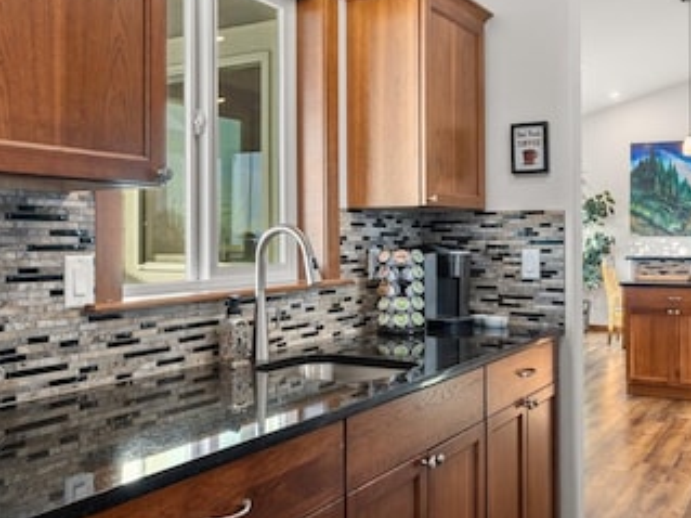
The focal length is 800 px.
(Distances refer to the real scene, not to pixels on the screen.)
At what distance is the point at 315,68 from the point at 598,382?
4.70 metres

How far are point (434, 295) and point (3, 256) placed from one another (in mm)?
1839

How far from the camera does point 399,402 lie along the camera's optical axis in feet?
6.33

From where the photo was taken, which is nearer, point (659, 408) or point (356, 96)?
point (356, 96)

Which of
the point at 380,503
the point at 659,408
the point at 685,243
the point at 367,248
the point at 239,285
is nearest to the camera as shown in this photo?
the point at 380,503

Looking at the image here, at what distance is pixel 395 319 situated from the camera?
2926 millimetres

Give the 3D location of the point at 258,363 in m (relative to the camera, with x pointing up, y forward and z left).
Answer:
(-0.29, 2.25, 0.24)

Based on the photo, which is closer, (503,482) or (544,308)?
(503,482)

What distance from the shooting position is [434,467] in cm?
210

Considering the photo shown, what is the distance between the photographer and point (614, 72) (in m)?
8.20

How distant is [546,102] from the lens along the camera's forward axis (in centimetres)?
311

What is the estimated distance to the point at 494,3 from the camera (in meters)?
3.20

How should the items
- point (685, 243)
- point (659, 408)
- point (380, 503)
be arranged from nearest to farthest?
point (380, 503) → point (659, 408) → point (685, 243)

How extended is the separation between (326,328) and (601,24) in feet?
15.6

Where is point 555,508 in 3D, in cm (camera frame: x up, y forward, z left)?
(-94, 306, -79)

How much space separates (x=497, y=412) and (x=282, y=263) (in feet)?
2.80

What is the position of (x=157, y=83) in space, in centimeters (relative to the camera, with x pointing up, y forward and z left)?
(35, 156, 37)

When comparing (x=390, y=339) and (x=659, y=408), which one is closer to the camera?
(x=390, y=339)

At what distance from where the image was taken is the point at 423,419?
2047 mm

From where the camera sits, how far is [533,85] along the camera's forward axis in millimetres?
3135

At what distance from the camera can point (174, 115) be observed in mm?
2273

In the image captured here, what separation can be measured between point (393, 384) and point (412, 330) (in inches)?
39.6

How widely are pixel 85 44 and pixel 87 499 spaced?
78cm
